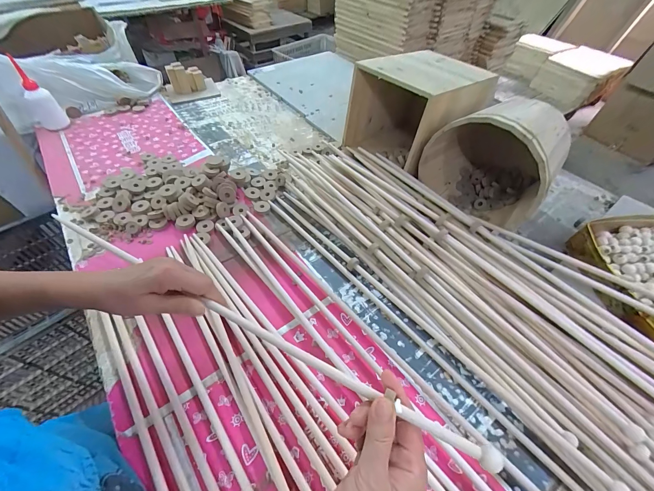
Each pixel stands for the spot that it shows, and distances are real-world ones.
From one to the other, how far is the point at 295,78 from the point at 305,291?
0.825 metres

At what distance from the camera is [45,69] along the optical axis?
2.570ft

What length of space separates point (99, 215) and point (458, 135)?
0.795m

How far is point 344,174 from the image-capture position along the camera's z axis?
596mm

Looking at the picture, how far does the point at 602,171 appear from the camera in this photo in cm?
180.7

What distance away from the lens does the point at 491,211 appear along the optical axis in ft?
2.032

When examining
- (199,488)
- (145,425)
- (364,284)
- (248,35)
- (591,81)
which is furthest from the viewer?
(248,35)

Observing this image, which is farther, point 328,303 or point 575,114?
point 575,114

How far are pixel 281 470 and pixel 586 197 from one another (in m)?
0.856

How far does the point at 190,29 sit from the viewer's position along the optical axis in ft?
6.883

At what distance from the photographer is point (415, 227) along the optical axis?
0.510 meters

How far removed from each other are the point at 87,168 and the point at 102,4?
1576mm

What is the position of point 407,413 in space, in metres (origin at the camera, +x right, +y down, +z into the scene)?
(0.074, 0.153, 0.259)

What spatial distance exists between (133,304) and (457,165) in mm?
695

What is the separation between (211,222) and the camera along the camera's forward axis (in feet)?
1.945

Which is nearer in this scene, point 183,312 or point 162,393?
point 183,312

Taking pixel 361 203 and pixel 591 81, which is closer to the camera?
pixel 361 203

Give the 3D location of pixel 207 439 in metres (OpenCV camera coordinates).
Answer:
(-0.154, 0.250, 0.366)

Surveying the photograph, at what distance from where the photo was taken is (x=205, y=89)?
96.8cm

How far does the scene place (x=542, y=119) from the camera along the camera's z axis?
20.18 inches

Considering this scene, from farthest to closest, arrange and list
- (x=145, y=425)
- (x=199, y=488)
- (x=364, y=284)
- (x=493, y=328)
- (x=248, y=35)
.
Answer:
(x=248, y=35), (x=364, y=284), (x=493, y=328), (x=145, y=425), (x=199, y=488)

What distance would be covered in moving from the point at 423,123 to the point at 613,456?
1.820 feet

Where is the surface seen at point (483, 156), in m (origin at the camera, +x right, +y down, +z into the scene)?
(0.380, -0.217, 0.690)
